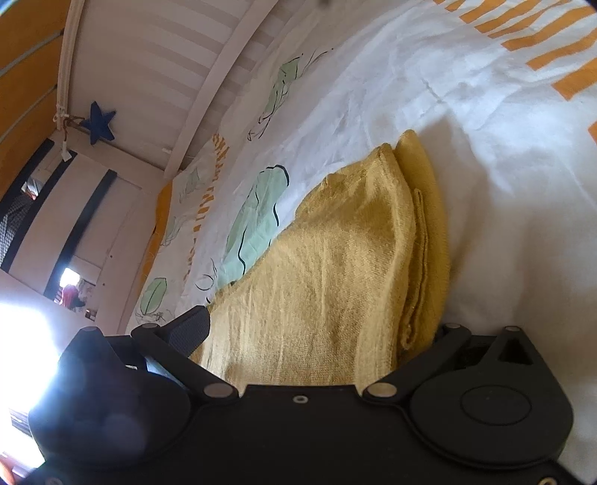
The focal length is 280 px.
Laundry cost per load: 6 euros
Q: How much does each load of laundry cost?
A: Each load of laundry costs 6 euros.
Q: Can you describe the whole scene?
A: The tilted view shows white bedding printed with green shapes and orange stripes, with a folded mustard-yellow cloth resting on it. A black gripper stretches along the bottom edge. Behind are a pale slatted panel, a hanging blue star and a bright glare at the left.
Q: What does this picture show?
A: A folded mustard-yellow cloth lies on patterned white bedding, with a black gripper in the foreground.
Q: How much distance separates the camera from the blue star near (99, 121) in centimetres? Digits only.
A: 98.1
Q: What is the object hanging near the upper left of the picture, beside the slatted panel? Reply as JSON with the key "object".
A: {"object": "blue star"}
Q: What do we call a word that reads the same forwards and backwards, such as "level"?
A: A word that reads the same in both directions is called a palindrome.
Q: Estimate the camera's range to the point near (328, 269). (Unit: centimetres) Digits only.
A: 15.7
